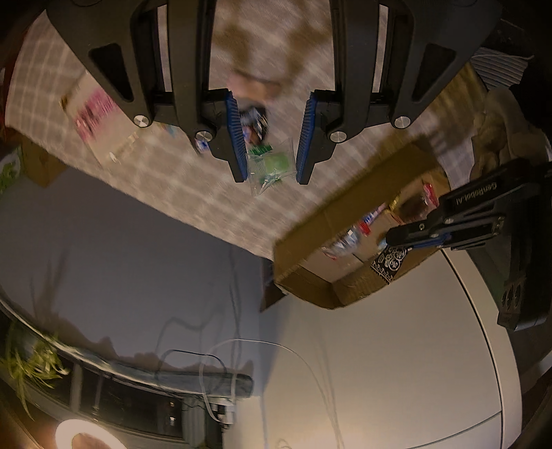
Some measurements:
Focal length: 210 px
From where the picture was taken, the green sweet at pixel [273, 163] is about 0.117 meters away.
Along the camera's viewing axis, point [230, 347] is 0.601 meters out.
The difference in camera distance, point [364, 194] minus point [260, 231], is -0.072 meters.
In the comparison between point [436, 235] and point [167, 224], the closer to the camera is point [436, 235].
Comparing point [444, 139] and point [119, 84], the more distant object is point [444, 139].
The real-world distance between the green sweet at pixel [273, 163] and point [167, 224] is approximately 0.742 meters.
